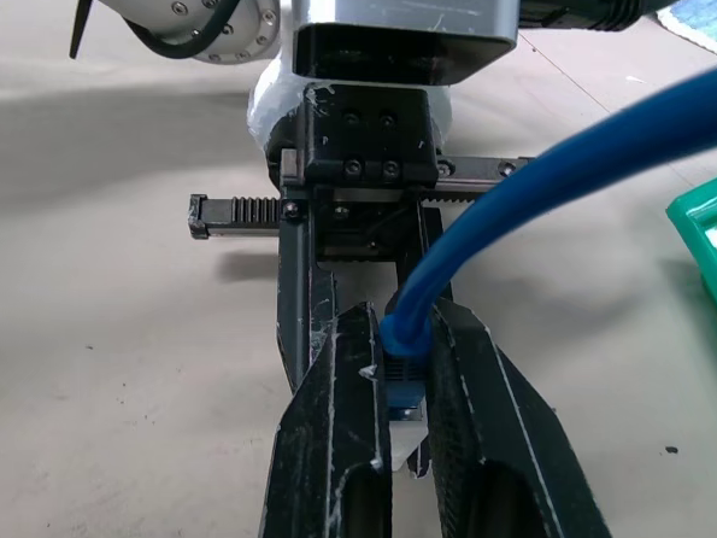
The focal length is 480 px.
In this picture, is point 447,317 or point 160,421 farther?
point 160,421

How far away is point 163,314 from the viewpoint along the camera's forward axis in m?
0.15

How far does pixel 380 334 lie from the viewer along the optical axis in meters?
0.08

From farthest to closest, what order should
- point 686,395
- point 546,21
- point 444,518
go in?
point 686,395, point 546,21, point 444,518

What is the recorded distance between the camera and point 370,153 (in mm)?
116

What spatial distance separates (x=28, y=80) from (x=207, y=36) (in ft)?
0.35

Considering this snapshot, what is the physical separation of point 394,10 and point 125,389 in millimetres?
118

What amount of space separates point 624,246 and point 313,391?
17.0 centimetres

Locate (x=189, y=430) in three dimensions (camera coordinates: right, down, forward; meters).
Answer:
(-0.045, 0.043, 0.127)

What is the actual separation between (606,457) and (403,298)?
102 millimetres

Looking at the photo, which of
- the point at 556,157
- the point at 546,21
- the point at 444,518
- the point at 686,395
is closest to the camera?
the point at 556,157

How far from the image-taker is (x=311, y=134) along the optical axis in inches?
4.50

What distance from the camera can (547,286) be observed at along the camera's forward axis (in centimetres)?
17.4

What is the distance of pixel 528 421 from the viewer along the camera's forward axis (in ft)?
0.21

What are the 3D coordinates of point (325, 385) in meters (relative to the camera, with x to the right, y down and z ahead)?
(-0.005, 0.017, 0.069)

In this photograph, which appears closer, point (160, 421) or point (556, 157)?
point (556, 157)

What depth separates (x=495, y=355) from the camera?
7.2cm

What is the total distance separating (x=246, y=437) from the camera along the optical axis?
5.03 inches

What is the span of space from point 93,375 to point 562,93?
0.28 metres

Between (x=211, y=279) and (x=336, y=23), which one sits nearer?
(x=336, y=23)

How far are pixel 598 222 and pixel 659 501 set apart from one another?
0.358 feet

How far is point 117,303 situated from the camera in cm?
14.9

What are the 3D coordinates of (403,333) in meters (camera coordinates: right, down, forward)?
(0.007, 0.011, 0.078)
